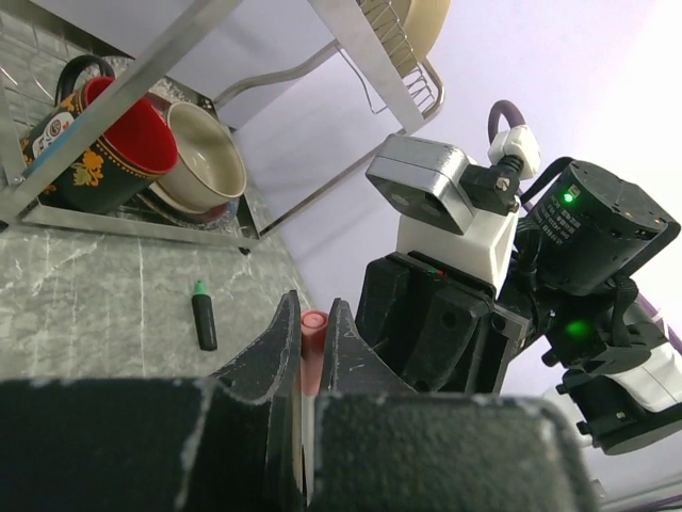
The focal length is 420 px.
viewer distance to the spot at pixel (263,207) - 89.1 centimeters
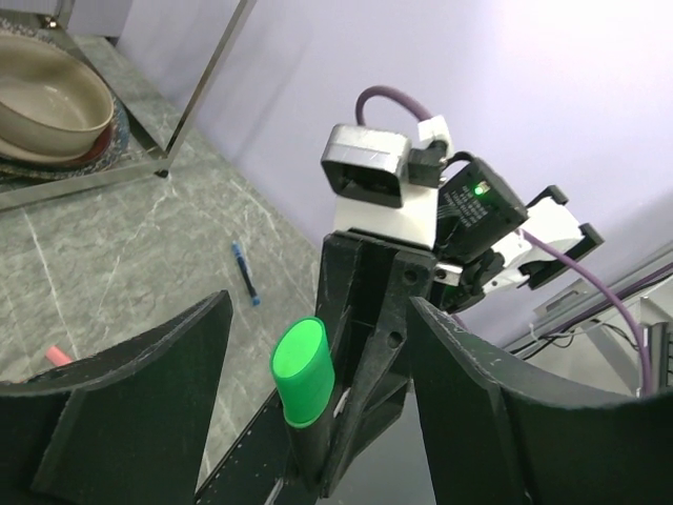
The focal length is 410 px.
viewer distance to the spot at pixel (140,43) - 84.7 centimeters
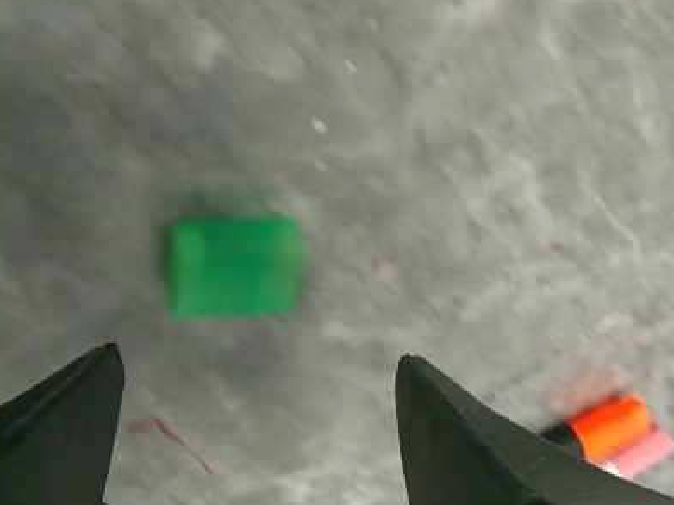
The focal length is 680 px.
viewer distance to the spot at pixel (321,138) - 16.7 centimeters
